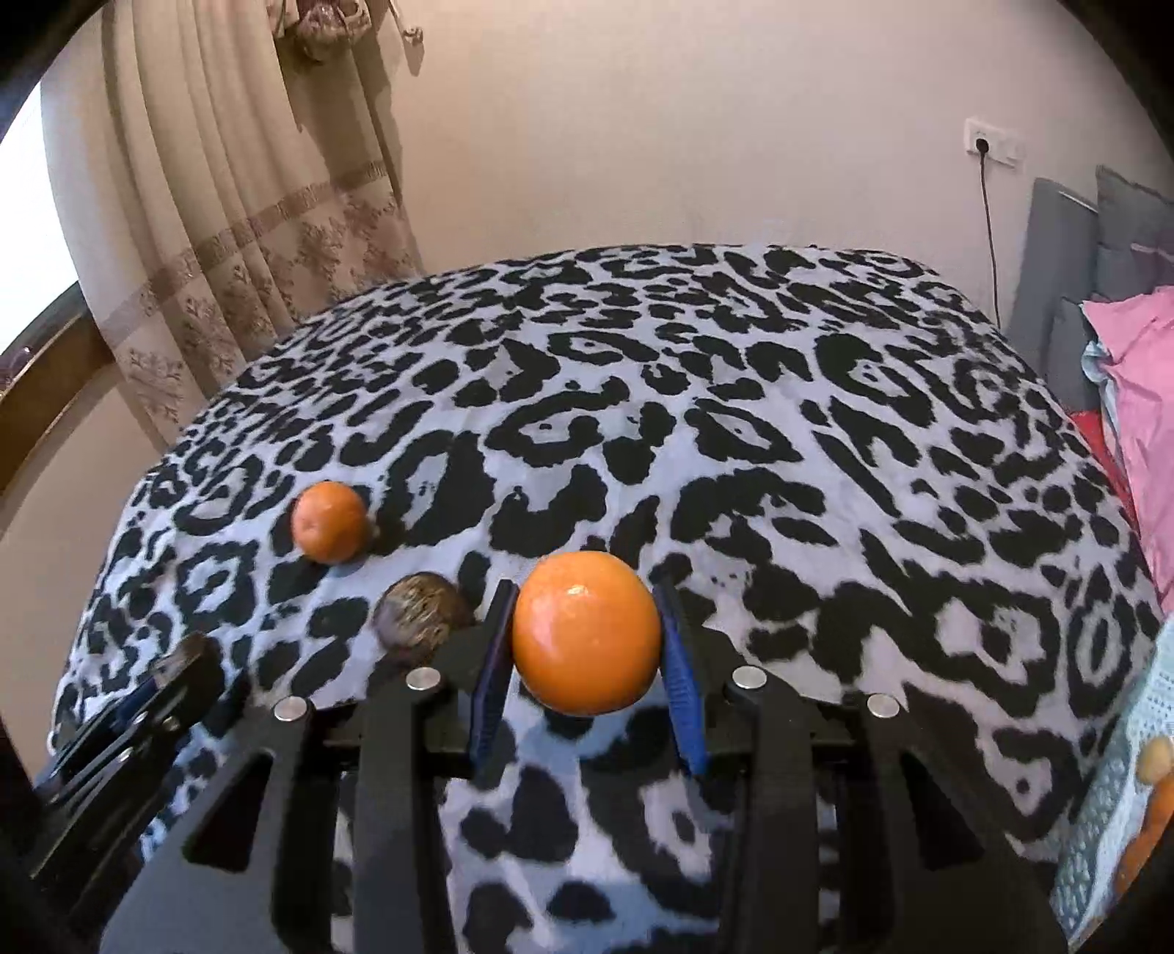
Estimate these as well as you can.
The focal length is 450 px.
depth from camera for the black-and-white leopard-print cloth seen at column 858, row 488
0.177 m.
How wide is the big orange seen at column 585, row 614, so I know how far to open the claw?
0.036 m.
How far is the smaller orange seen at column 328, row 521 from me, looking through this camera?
0.185 m.
